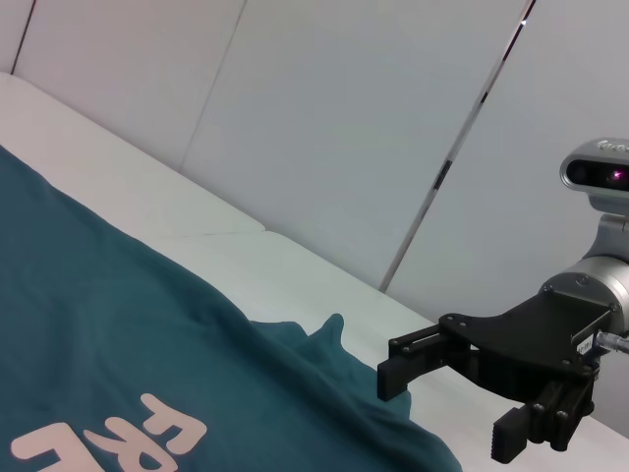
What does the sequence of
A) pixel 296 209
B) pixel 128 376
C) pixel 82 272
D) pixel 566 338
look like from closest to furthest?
pixel 566 338, pixel 128 376, pixel 82 272, pixel 296 209

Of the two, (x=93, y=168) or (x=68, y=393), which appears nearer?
(x=68, y=393)

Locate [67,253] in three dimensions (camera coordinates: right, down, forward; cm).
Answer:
(-20.4, 1.1, 51.2)

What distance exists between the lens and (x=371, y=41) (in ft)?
2.732

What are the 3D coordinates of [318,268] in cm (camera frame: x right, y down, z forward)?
(1.5, 4.0, 81.6)

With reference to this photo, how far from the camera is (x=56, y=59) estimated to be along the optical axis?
1048 millimetres

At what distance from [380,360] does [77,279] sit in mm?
300

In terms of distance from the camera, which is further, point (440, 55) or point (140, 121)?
point (140, 121)

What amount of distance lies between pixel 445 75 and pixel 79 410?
64.0 centimetres

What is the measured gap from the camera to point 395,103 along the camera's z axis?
2.715ft

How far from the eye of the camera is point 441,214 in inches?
32.16

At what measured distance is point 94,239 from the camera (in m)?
0.558

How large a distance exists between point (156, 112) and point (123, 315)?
600 millimetres

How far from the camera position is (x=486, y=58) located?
78.1 cm

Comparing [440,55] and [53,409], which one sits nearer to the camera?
[53,409]

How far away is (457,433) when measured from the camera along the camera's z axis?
530mm

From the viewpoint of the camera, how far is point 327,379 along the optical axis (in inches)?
18.69

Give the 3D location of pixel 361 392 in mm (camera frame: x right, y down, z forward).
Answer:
(43, 124, 484)

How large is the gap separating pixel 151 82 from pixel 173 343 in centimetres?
65.0

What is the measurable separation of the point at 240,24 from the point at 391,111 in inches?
10.82

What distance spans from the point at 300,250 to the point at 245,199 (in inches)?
5.38

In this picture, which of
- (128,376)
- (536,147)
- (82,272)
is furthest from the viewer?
(536,147)

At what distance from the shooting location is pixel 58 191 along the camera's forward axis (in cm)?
62.5
